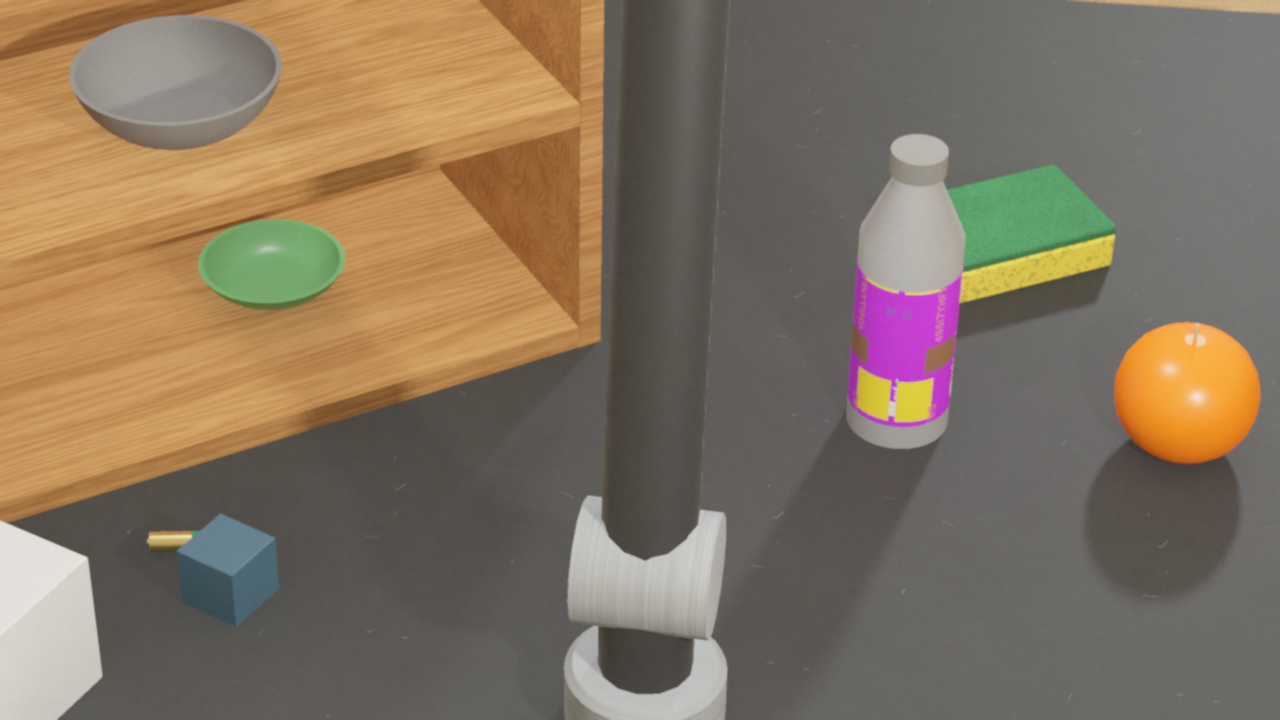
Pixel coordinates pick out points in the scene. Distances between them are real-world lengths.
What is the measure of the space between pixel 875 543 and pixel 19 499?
1.480 ft

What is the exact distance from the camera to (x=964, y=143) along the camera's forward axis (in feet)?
6.205

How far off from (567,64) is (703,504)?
0.248 m

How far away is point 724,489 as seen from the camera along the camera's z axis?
1.611 metres

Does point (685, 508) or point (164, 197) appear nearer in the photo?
point (685, 508)

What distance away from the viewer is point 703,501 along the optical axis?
1.603 m

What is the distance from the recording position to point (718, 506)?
1.600 metres

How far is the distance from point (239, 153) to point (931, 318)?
376mm

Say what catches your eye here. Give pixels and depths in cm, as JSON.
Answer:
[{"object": "sponge", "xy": [1028, 231], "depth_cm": 176.2}]

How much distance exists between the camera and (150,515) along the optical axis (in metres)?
1.586

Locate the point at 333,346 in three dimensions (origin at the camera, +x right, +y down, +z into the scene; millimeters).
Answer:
(-173, -8, 1686)

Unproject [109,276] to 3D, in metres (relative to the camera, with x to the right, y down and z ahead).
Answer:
(-0.308, -0.048, 1.736)

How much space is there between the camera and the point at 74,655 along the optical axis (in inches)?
57.32

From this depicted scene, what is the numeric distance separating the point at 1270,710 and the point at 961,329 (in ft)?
1.115

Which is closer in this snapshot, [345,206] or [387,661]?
[387,661]

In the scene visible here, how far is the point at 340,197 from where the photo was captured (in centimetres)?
180.6

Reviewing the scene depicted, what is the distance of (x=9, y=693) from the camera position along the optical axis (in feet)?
4.644

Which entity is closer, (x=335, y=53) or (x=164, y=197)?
(x=164, y=197)
